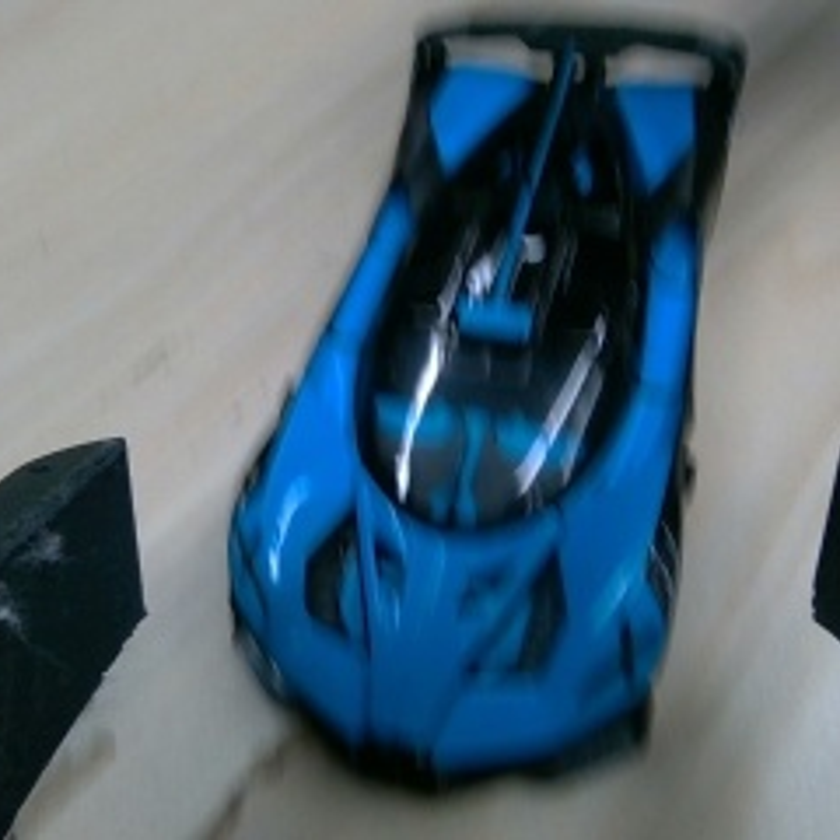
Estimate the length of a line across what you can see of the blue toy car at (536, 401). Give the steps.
Physical size ~ 6.0 cm
Edges: (307, 371), (686, 421)
Size in the image = sqrt((686 - 307)**2 + (421 - 371)**2) = 382 px
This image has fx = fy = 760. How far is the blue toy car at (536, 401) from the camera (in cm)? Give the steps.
Distance = focal length * physical size / size in the image = 760 * 6.0 / 382 = 11.9 cm
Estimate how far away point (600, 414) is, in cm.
11.7
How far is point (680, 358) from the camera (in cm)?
12.3
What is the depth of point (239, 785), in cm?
11.8
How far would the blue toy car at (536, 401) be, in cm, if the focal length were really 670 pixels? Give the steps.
Distance = focal length * physical size / size in the image = 670 * 6.0 / 382 = 10.5 cm
